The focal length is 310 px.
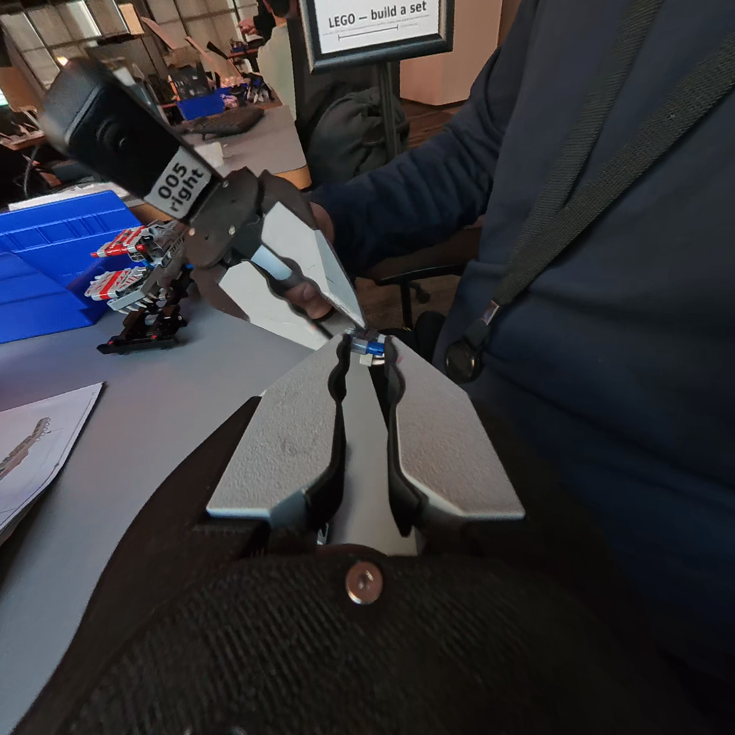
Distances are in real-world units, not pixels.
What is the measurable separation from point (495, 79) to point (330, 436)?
355 millimetres

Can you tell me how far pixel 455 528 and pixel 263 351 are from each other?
268 millimetres

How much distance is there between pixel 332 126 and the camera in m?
0.974

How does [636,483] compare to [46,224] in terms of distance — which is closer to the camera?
[636,483]

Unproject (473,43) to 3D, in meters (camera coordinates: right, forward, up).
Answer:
(1.282, 3.736, 3.926)

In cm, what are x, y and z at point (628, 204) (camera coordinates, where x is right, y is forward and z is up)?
(11.0, 12.9, 6.8)

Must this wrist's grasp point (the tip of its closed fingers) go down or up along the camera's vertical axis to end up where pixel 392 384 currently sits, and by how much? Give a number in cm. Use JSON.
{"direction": "down", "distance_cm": 2.1}

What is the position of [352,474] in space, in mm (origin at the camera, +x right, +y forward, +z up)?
(-10, 196, -68)

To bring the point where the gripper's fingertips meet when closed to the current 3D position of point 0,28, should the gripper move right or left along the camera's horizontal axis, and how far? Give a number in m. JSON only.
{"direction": "left", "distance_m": 2.497}

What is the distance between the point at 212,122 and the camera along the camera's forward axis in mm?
960

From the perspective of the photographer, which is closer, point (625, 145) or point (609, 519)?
point (625, 145)

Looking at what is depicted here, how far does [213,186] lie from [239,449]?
21.5cm

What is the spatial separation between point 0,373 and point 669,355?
56.8cm

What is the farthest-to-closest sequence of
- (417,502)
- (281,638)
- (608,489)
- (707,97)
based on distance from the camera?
1. (608,489)
2. (707,97)
3. (417,502)
4. (281,638)

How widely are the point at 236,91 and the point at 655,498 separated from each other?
3.230m

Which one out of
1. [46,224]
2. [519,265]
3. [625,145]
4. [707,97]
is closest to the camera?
[707,97]

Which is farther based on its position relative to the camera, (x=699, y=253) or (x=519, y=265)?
(x=519, y=265)

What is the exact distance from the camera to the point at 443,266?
17.02 inches

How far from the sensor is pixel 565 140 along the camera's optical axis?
0.520 ft

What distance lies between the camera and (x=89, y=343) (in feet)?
1.173

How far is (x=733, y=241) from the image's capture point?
0.312ft

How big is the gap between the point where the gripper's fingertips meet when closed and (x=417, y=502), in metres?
0.096

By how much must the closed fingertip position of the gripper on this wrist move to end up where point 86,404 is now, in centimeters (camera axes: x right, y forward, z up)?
(-25.6, 12.8, -4.8)

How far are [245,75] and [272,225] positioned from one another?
3969 mm

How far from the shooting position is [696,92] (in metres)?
0.105

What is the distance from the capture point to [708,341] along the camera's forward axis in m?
0.105

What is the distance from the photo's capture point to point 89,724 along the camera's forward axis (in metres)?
0.037
